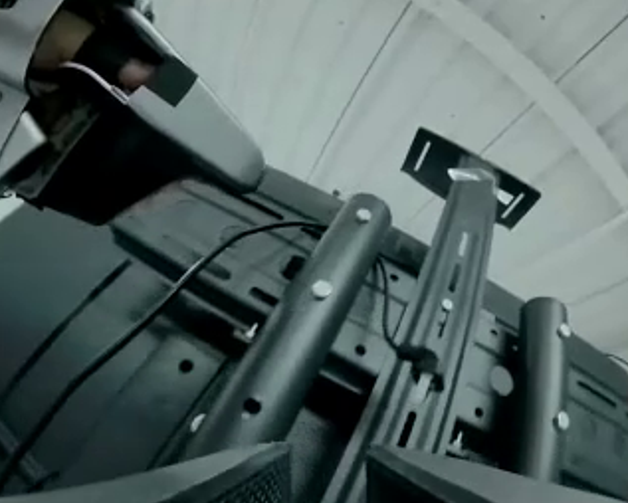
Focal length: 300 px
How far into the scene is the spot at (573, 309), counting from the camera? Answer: About 166.4 cm.
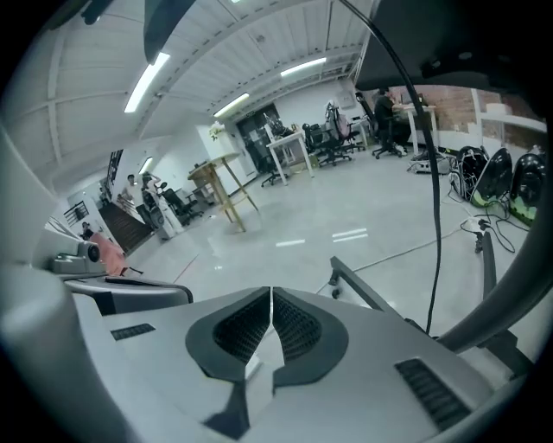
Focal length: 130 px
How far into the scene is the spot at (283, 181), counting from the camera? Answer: About 228.8 cm.
